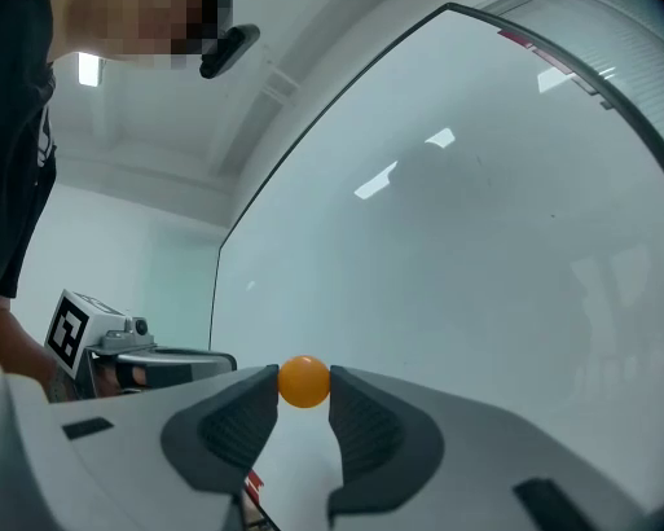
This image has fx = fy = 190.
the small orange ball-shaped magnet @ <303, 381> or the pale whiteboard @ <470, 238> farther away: The pale whiteboard.
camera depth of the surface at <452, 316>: 14.9 cm.
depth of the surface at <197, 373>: 12.6 cm.
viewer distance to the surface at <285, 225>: 39.6 cm.
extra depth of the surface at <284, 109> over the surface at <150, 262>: 28.5 cm.
